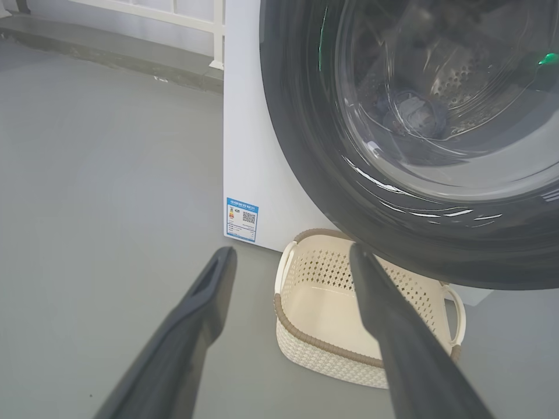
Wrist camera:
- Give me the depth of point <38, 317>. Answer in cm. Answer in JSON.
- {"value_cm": 47.0}
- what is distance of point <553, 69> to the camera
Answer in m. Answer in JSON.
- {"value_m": 0.309}
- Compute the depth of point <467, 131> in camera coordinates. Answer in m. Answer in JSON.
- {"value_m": 0.388}
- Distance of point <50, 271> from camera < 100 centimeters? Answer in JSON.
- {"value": true}
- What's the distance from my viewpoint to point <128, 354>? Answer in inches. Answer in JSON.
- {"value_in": 17.7}
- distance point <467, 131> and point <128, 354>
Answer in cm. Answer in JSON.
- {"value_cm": 60.7}
